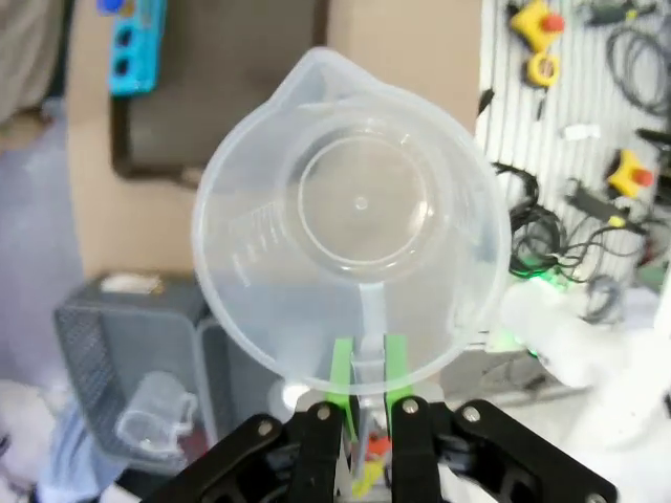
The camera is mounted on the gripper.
(1) What's the as-the-crow-flies distance from point (603, 486) to point (112, 125)?
[a] 0.562 m
[b] 0.344 m
[c] 0.129 m
[d] 0.210 m
Solution: a
(2) Please tell me whether point (266, 424) or point (304, 28) is farther from the camera.
[a] point (266, 424)
[b] point (304, 28)
Solution: b
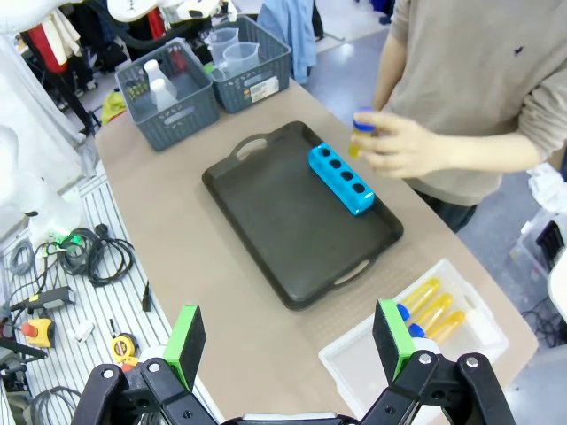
(3) What's the as-the-crow-flies distance from the counter @ (204, 256) to point (524, 36)?
[a] 1.610 m
[b] 0.733 m
[c] 0.334 m
Solution: b
(4) Please tell me whether the counter @ (204, 256) or point (154, 58) is farther from the camera.
[a] the counter @ (204, 256)
[b] point (154, 58)
Solution: b
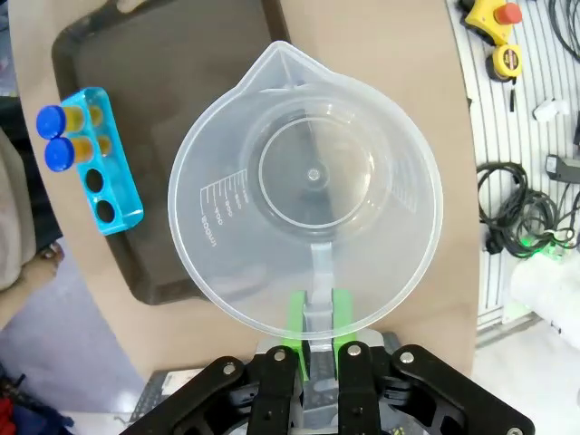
(5) What's the as-the-crow-flies distance from point (536, 215) to point (41, 292)?
[a] 4.135 m
[b] 2.203 m
Solution: b
(6) Please tell me whether point (70, 271) or the rack @ (102, 159) is farther from the camera.
[a] the rack @ (102, 159)
[b] point (70, 271)
Solution: b
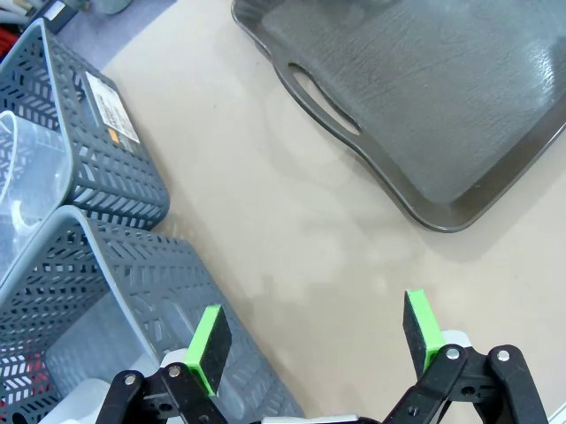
(7) What's the as-the-crow-flies distance from point (276, 372) to the grey woven-look plastic basket @ (116, 169)?
[a] 1.533 m
[b] 0.398 m
[c] 0.781 m
[d] 0.202 m
Solution: d
